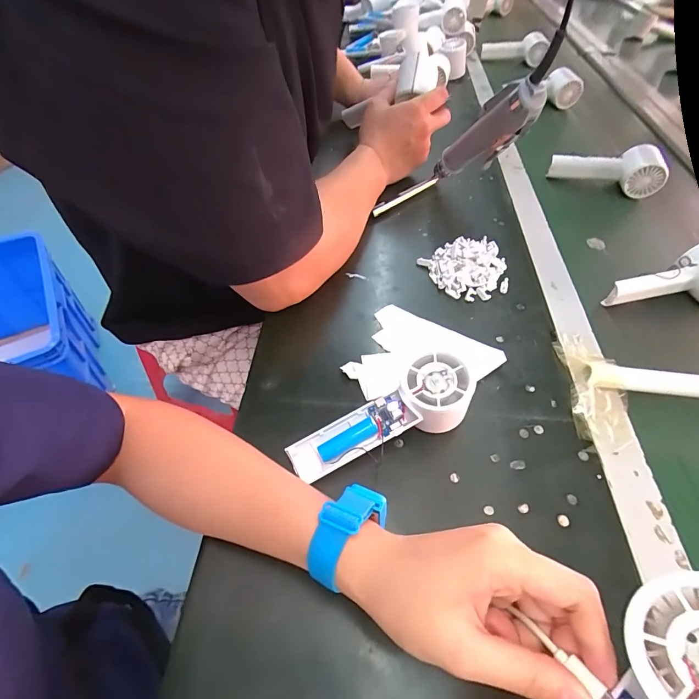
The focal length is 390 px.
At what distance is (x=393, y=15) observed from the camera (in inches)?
36.65

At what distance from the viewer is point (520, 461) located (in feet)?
1.04

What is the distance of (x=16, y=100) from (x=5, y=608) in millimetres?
299

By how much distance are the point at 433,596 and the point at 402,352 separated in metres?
0.23

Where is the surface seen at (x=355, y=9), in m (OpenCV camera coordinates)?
(0.016, -0.967, 1.111)

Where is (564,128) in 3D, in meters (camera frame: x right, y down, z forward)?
(0.468, -0.480, 0.849)

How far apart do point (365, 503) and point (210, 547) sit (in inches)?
4.71

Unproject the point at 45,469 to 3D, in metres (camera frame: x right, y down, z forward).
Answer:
(-0.168, 0.066, 0.216)

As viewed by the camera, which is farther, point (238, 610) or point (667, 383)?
point (667, 383)

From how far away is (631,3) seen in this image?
6.185 feet

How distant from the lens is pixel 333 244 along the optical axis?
38.1 centimetres

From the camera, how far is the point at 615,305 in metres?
0.44

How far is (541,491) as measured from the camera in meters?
0.30

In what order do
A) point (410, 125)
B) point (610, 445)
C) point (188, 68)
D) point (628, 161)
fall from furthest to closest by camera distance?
point (628, 161) → point (410, 125) → point (610, 445) → point (188, 68)

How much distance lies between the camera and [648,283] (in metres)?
0.43

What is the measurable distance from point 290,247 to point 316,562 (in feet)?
0.79

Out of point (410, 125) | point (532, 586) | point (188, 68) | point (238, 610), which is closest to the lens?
point (532, 586)

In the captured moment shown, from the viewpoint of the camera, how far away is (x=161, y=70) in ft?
0.75

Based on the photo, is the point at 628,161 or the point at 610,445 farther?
the point at 628,161

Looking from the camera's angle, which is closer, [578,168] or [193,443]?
[193,443]

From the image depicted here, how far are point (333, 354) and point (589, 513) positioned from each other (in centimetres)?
24.7

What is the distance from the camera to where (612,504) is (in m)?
0.30

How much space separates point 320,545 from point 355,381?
166mm
